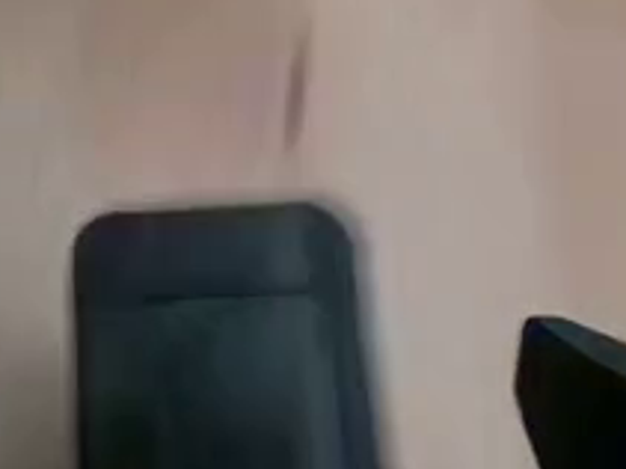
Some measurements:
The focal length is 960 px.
> Does point (161, 93) or the dark blocky spice at (226, 431) sit farther from the camera? Reply in plain English.
Farther: point (161, 93)
> How much distance separates the camera from point (594, 191)? No need to be exact. Reply in plain English.
Roughly 20 centimetres from the viewpoint.
> Checking: how far is point (502, 164) from my camera right now? No need to be exact. Reply in plain English.
Maybe 20 centimetres.
> How far from the camera would you say point (476, 420) is? No need to be exact. Reply in plain English.
I'd estimate 18 centimetres.
> distance from point (594, 191) to the dark blocky spice at (226, 431)? No need to be exact. Reply in plain English.
Estimated: 13 centimetres.
> Can you tell how far point (375, 342) is from the camera? No need to be exact. Reply in plain English.
I'd estimate 18 centimetres.
> Is the distance from the camera to point (562, 443) greater than the distance to point (13, 188)? Answer yes or no.
no
> If I drew a straight line from point (13, 188) to point (476, 420), how long would it be? No need to be exact. Reply in plain English.
I'd say 9 centimetres.
